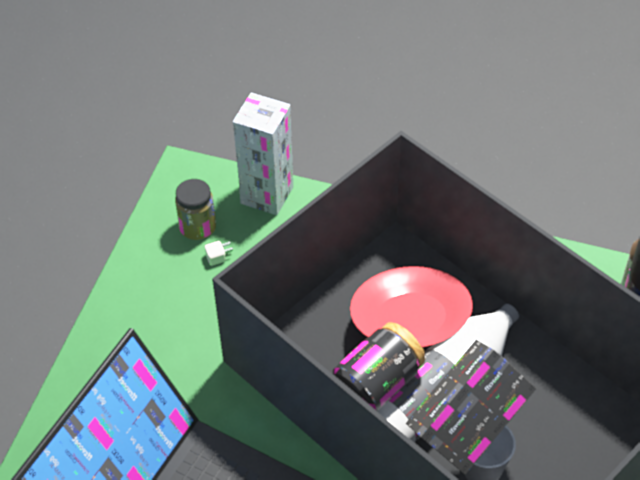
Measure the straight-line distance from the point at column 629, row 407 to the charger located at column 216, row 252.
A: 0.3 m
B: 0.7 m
B
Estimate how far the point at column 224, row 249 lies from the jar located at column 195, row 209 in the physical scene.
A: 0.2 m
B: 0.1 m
B
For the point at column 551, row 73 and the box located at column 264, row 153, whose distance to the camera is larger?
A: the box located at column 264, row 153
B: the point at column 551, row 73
B
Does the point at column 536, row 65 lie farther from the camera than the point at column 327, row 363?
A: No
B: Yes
B
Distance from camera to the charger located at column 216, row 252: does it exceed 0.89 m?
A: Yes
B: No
A
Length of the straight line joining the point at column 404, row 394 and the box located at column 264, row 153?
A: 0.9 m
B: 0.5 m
B
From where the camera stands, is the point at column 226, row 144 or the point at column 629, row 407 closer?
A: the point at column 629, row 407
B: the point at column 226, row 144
A
